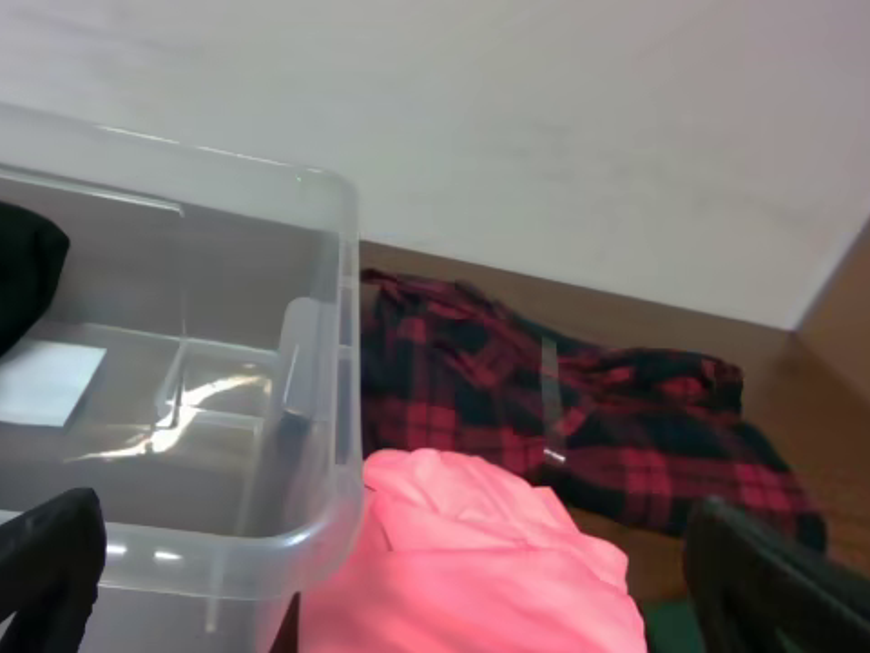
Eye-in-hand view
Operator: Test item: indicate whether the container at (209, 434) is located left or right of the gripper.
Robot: Left
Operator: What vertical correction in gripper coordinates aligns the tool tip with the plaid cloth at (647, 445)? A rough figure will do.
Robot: Down 15 centimetres
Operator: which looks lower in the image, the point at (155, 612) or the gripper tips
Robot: The point at (155, 612)
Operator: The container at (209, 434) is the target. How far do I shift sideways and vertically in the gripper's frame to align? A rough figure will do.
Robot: Left 10 centimetres, down 12 centimetres
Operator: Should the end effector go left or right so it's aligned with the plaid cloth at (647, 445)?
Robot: Right
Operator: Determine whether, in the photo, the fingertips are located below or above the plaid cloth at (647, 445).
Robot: Below
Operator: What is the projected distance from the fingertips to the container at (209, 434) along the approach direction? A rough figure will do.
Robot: 20 centimetres
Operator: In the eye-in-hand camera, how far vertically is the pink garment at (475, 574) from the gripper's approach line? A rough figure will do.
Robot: Down 13 centimetres
